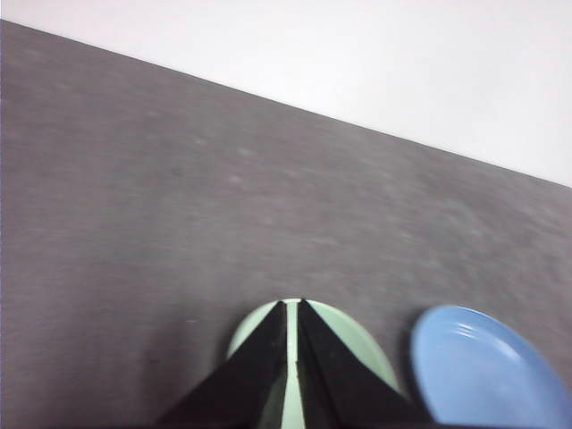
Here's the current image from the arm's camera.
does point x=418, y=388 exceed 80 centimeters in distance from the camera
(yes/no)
No.
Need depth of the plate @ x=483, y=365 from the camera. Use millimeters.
Its depth is about 452 millimeters.
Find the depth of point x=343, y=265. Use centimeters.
Point x=343, y=265 sits about 49.3 centimeters away.
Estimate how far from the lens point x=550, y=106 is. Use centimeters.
I'd say 87.4 centimeters.
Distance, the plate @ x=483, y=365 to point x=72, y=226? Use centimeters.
I get 45.1 centimeters.
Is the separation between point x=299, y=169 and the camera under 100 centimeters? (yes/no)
Yes.
